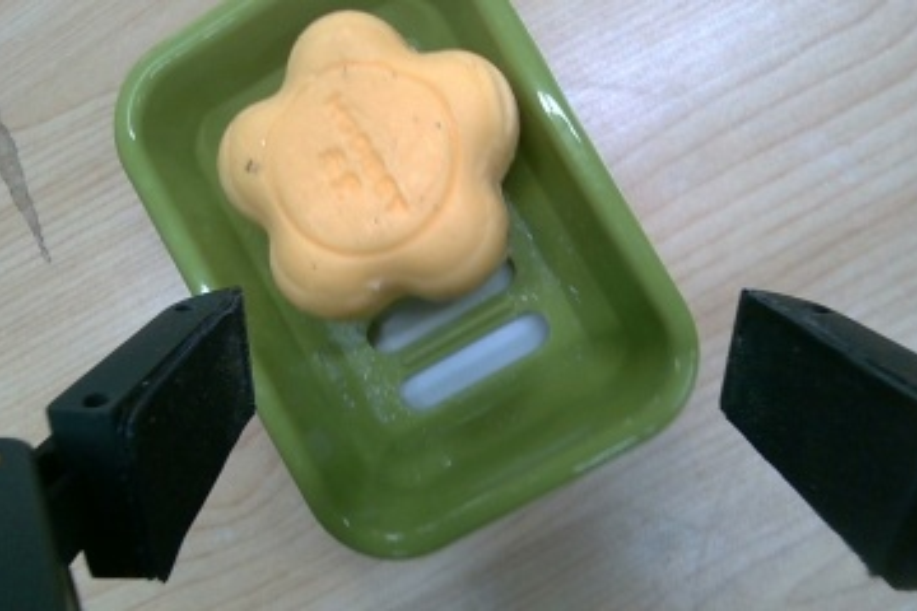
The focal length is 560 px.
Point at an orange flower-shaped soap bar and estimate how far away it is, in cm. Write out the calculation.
Pixel: (365, 161)
Opposite edges: (219, 152), (501, 180)
Apparent size = √((501 - 219)² + (180 - 152)²) = 283 px
Real size ≈ 5.9 cm
Distance = focal length · real size / apparent size = 560 · 5.9 / 283 = 11.7 cm
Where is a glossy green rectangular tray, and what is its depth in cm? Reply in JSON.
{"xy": [408, 472], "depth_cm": 13.9}
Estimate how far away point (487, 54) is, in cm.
12.4
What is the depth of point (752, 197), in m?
0.145
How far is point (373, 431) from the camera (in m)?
0.145
